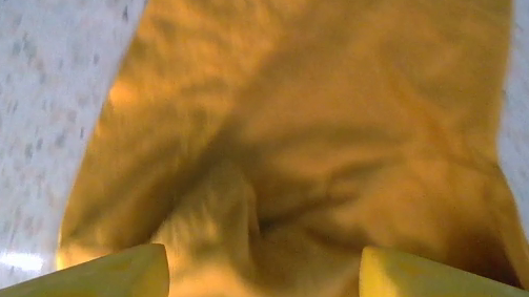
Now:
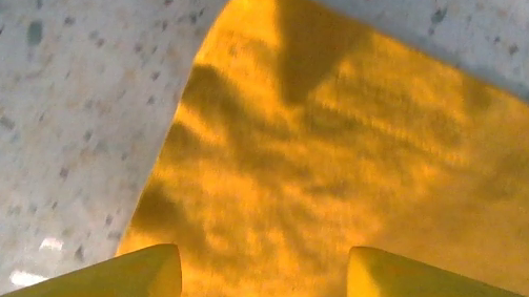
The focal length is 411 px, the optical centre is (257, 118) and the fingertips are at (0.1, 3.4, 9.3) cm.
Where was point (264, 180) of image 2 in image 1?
out of view
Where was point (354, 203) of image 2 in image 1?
out of view
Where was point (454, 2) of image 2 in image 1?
out of view
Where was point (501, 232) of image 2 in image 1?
[400, 3]
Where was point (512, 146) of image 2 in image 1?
out of view
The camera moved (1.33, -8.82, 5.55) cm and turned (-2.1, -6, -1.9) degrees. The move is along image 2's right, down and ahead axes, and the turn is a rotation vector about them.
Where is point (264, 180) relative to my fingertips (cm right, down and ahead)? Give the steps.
Match in image 1: out of view, so can't triangulate
Estimated depth ≈ 10.5 cm
Right of the camera = (x - centre x) × depth / focal length = (264 - 257) × 10.5 / 411 = 0.2 cm
Down from the camera = (y - centre y) × depth / focal length = (180 - 118) × 10.5 / 411 = 1.6 cm
From the fingertips = (right, down, depth) - fingertips = (0.2, 1.6, 10.5) - (0.1, 3.4, 9.3) = (0.1, -1.8, 1.2) cm
Would the fingertips close on that exact spot? no
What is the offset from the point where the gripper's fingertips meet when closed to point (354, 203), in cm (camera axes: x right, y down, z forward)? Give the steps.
Match in image 1: out of view, so can't triangulate
Estimated depth ≈ 11.0 cm
Right of the camera = (x - centre x) × depth / focal length = (354 - 257) × 11.0 / 411 = 2.6 cm
Down from the camera = (y - centre y) × depth / focal length = (203 - 118) × 11.0 / 411 = 2.3 cm
From the fingertips = (right, down, depth) - fingertips = (2.6, 2.3, 11.0) - (0.1, 3.4, 9.3) = (2.5, -1.1, 1.7) cm
Would the fingertips close on that exact spot? no
